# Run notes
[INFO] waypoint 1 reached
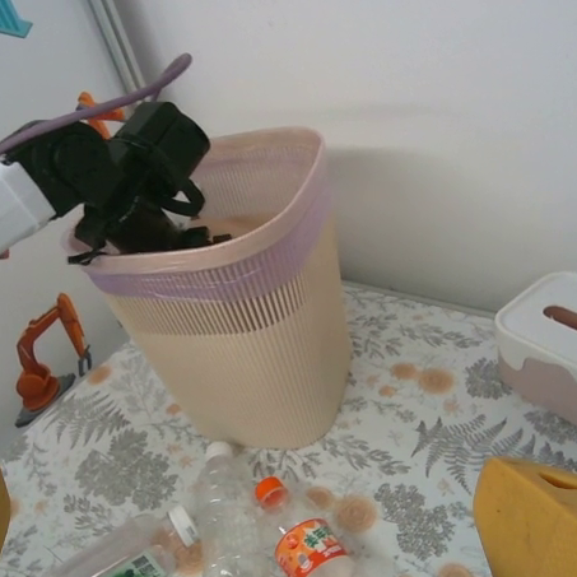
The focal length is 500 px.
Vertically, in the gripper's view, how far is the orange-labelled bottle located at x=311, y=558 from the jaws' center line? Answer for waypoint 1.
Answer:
down by 31.2 centimeters
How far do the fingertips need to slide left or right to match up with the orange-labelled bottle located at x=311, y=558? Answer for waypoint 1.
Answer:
right by 6.2 centimeters
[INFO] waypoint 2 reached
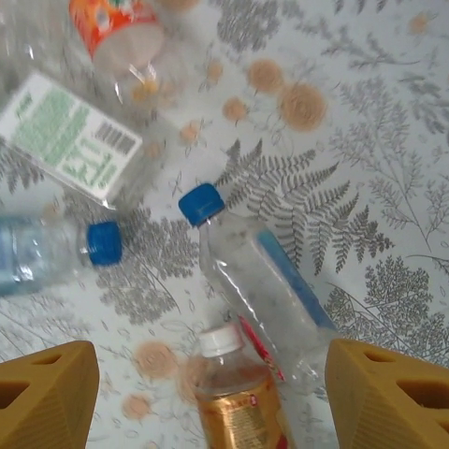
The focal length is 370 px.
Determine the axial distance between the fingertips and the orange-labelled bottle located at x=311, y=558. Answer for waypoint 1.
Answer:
21.6 centimeters
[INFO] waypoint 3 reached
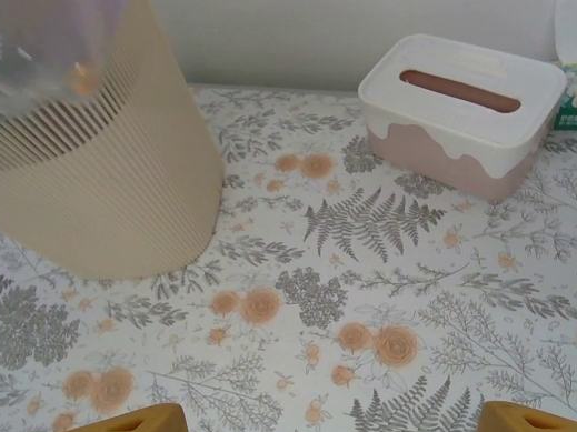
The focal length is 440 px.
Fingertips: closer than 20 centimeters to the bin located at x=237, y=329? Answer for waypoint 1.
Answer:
no
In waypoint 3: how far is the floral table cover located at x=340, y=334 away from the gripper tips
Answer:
33.8 centimeters
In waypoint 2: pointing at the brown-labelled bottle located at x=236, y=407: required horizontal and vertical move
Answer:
right by 1.6 centimeters, down by 13.8 centimeters
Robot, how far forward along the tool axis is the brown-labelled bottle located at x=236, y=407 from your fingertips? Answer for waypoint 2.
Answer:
9.0 centimeters
